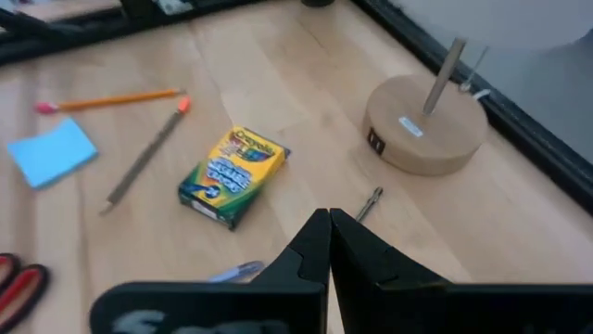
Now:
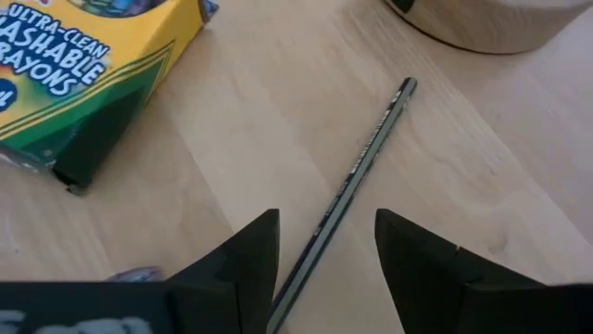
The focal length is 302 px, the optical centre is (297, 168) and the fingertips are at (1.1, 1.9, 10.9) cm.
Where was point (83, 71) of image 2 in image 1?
[242, 183]
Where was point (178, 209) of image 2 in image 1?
[271, 239]
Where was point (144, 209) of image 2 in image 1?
[258, 239]
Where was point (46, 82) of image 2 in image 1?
[229, 187]
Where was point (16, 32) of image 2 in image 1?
[219, 168]
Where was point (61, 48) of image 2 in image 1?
[234, 174]
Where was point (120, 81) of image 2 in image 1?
[255, 187]
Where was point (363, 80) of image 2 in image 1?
[357, 186]
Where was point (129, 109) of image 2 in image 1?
[254, 197]
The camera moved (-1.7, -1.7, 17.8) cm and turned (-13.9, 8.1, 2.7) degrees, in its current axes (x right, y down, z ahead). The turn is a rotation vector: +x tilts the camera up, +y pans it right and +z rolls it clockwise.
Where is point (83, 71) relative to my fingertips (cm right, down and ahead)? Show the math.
Same point in image 1: (242, 183)
Lens distortion: small
With the camera's turn undone = (242, 183) rotated by (13.9, -8.1, -2.7) degrees = (194, 112)
Shift in x = 194 - 83 = 111 px
Pixels from centre = 194 - 297 = -103 px
Depth = (focal length · move right - pixels from centre · move ahead) / shift = (302 · (-1.7) - (-103) · 17.8) / 111 = (-513.4 - (-1833.4)) / 111 = 1320 / 111 = 11.9 cm
Right of the camera ≈ -8.6 cm
Down from the camera ≈ -3.9 cm
Offset = (right, down, depth) - fingertips = (-8.6, -3.9, 11.9) - (1.1, 1.9, 10.9) = (-9.7, -5.8, 1.0) cm
Is that point where the fingertips would close? no
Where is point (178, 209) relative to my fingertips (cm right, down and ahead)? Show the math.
Same point in image 1: (271, 239)
Lens distortion: small
With the camera's turn undone = (271, 239) rotated by (13.9, -8.1, -2.7) degrees = (230, 167)
Shift in x = 230 - 178 = 52 px
Pixels from centre = 230 - 297 = -67 px
Depth = (focal length · move right - pixels from centre · move ahead) / shift = (302 · (-1.7) - (-67) · 17.8) / 52 = (-513.4 - (-1192.6)) / 52 = 679.2 / 52 = 13.1 cm
Right of the camera = (x - centre x) · depth / focal length = (178 - 297) · 13.1 / 302 = -5.2 cm
Down from the camera = (y - centre y) · depth / focal length = (209 - 168) · 13.1 / 302 = 1.8 cm
Offset = (right, down, depth) - fingertips = (-5.2, 1.8, 13.1) - (1.1, 1.9, 10.9) = (-6.3, -0.1, 2.2) cm
Is that point where the fingertips would close? no
